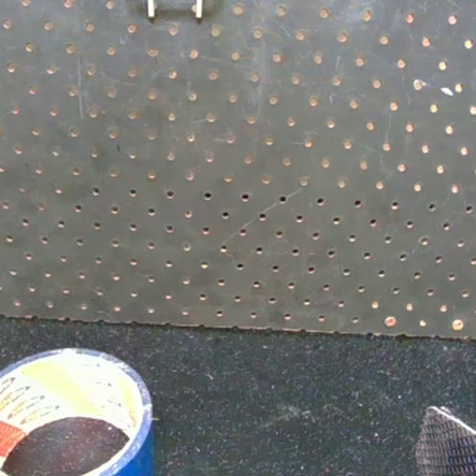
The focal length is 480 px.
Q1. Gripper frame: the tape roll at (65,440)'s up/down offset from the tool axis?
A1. down by 14.5 cm

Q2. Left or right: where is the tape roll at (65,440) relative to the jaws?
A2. left

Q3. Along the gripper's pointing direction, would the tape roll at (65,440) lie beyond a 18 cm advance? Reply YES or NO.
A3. NO

